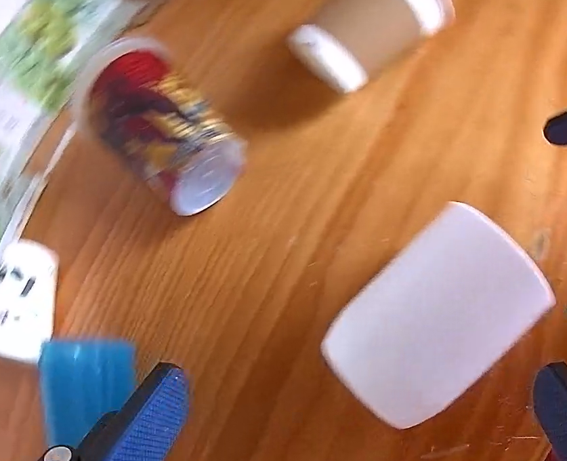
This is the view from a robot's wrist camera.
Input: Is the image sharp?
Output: No, it's somewhat blurry.
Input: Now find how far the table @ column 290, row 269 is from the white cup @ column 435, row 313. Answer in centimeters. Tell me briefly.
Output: 10 cm or so.
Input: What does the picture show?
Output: Several cup-like objects, including a plain pale one, a patterned red and gold one and a brown and white one, lie on a wooden surface, with parts of a gripper at the bottom edge.
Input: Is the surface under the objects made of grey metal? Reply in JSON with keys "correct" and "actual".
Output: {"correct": false, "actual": "brown wood"}
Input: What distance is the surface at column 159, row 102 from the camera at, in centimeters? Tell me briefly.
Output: Looks like 23 cm.
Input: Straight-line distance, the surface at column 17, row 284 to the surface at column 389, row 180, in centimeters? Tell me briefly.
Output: 27 cm
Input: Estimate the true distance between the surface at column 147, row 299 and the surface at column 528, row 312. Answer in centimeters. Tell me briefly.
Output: Best guess: 23 cm.
